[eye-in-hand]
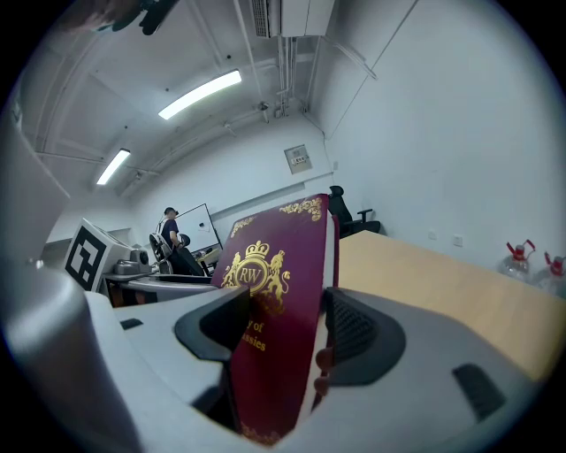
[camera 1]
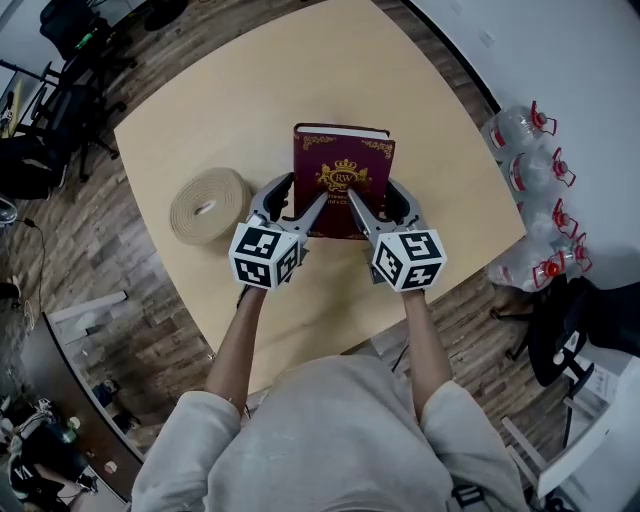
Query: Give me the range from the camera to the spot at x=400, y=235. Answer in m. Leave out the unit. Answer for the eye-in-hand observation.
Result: 1.37
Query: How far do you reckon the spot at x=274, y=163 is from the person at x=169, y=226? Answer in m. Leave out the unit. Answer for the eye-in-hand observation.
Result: 2.19
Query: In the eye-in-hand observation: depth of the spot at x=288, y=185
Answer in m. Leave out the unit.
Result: 2.63
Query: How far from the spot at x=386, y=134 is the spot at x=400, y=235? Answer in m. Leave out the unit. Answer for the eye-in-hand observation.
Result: 1.19
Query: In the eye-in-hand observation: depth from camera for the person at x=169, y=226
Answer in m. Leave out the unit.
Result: 1.63
